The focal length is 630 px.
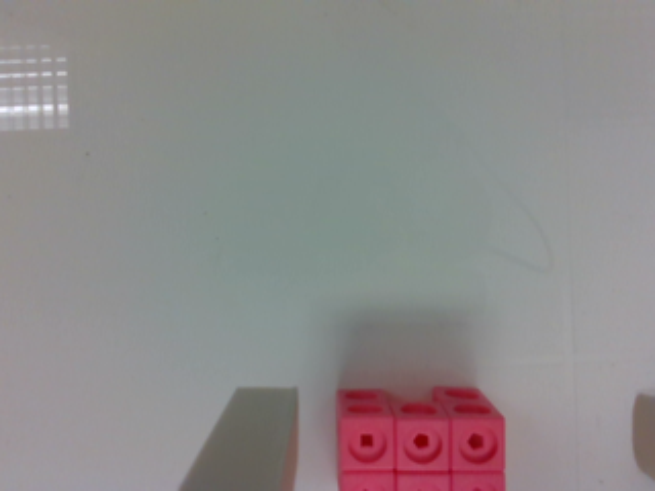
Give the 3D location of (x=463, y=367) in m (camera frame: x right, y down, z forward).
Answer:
(0.056, 0.051, 0.261)

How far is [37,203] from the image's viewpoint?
256mm

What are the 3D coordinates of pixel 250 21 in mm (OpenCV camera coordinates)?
(-32, -91, 258)

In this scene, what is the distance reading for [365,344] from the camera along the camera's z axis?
0.260 m

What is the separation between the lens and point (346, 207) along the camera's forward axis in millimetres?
259

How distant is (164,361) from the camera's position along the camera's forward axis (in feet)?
0.848

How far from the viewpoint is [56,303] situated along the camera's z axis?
0.843 ft

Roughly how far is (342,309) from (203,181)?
0.257 feet

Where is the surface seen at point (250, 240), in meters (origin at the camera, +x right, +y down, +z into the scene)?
(-0.032, -0.002, 0.259)

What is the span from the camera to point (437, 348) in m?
0.261

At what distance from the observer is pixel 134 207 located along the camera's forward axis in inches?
10.13

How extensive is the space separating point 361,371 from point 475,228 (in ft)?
0.250

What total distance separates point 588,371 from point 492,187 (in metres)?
0.086

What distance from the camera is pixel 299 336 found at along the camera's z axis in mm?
260

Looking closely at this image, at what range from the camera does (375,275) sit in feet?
0.853

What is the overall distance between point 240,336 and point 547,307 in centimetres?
12.8

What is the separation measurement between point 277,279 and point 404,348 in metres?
0.060

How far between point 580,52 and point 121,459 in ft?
0.825
